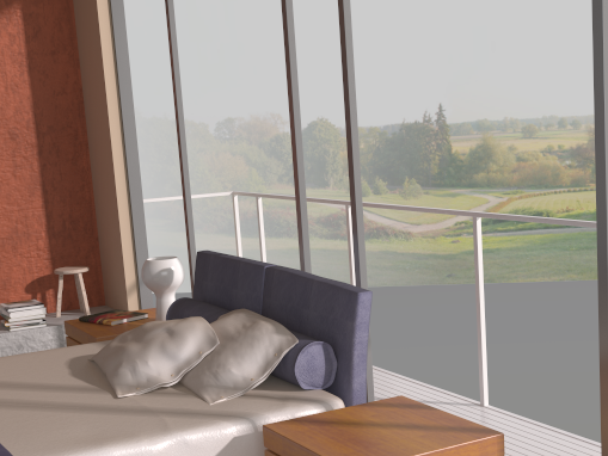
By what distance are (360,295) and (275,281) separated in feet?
2.35

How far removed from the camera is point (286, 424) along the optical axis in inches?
142

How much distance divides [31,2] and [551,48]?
672 inches

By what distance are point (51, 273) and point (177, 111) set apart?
6.53 feet

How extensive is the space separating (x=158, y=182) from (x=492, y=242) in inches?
314

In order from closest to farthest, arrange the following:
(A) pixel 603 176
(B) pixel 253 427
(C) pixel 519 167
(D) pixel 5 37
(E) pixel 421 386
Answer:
1. (A) pixel 603 176
2. (B) pixel 253 427
3. (E) pixel 421 386
4. (D) pixel 5 37
5. (C) pixel 519 167

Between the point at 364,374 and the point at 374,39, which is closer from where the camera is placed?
the point at 364,374

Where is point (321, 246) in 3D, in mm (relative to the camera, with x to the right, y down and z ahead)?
(426, 436, 24837)

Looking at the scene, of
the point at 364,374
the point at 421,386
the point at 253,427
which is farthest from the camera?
the point at 421,386

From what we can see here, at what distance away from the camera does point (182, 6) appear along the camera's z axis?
24954 mm

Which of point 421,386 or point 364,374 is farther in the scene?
point 421,386

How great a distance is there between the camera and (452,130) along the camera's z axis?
23.9m

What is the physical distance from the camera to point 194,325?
14.4ft

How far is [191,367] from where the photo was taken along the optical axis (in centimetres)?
423

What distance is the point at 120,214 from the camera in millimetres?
7678

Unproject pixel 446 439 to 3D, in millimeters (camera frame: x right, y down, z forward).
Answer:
(445, 667, 3278)

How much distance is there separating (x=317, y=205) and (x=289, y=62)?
19.6m

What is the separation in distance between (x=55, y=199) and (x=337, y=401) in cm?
468

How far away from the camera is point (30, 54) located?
7.93 meters

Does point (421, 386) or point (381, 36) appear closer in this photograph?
point (421, 386)

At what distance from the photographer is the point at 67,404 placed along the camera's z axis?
4101 mm

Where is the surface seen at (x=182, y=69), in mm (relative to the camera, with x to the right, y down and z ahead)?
(-2752, -3604, 25125)

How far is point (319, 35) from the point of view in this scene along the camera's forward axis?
79.7ft
